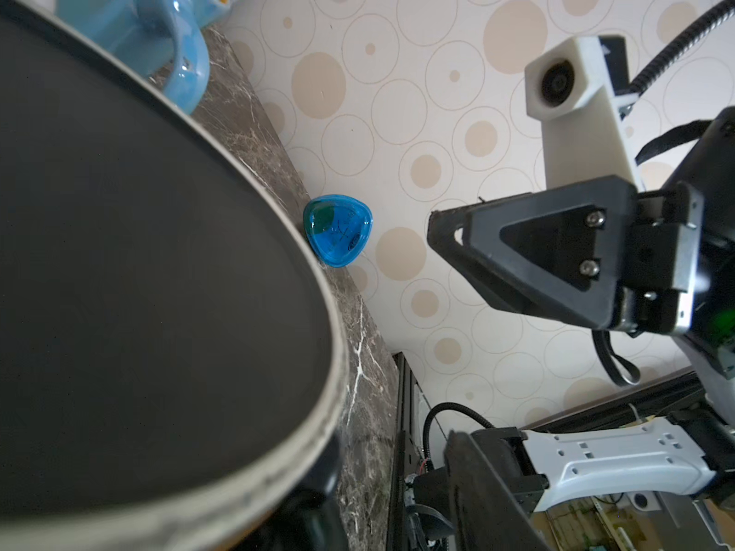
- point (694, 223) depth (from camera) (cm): 13.0
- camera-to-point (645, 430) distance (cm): 34.4
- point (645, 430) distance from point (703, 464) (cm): 5.2
